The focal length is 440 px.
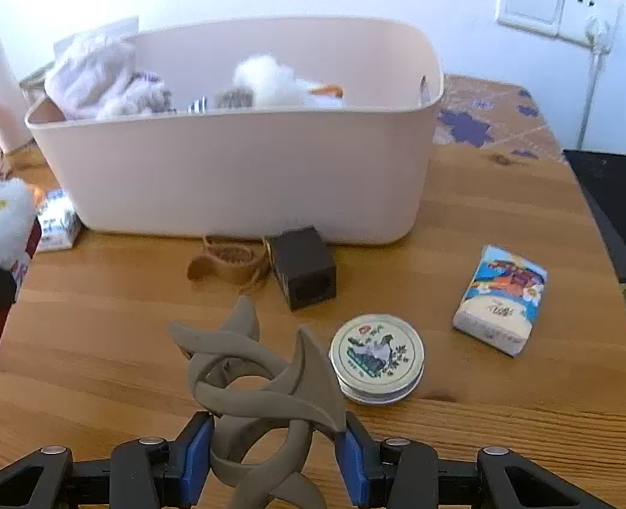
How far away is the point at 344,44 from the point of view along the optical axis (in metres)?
0.383

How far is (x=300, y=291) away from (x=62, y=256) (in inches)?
8.15

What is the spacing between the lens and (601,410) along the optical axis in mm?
221

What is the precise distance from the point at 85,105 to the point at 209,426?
0.264m

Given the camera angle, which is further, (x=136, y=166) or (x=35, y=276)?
(x=35, y=276)

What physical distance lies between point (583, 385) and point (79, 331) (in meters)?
0.334

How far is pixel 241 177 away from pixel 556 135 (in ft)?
1.693

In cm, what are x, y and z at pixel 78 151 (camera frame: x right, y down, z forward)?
(-15.3, -7.3, 26.4)

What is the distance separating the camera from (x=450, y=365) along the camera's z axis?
0.819ft

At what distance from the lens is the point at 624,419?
215 millimetres

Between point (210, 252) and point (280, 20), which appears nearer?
point (210, 252)

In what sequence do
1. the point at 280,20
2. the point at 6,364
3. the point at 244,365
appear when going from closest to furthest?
the point at 244,365
the point at 6,364
the point at 280,20

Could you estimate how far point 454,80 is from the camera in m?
0.537

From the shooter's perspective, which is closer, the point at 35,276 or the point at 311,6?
the point at 35,276

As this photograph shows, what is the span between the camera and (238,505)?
114 mm

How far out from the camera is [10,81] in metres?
0.433

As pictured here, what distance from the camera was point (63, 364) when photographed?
25.6cm

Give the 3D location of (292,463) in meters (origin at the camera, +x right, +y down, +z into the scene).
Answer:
(-0.005, 0.057, 0.114)

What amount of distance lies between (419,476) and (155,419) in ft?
0.638

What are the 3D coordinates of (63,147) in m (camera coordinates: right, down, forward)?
(-0.164, -0.077, 0.261)

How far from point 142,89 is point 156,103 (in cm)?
1.5

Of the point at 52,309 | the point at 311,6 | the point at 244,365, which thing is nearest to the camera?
the point at 244,365

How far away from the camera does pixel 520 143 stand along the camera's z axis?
427 millimetres
